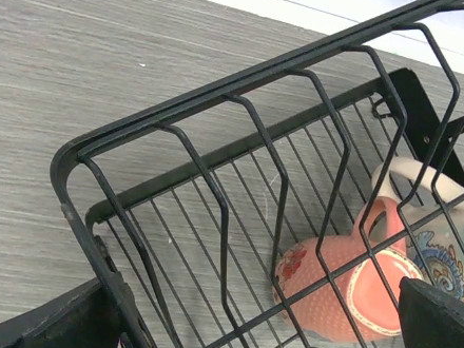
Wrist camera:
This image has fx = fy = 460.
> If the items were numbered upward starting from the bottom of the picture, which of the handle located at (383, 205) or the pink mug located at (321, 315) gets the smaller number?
the pink mug
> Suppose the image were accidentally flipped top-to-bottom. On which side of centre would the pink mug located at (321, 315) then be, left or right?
right
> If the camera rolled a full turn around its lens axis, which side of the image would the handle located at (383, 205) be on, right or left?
right
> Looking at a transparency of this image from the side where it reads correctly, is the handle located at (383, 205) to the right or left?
right
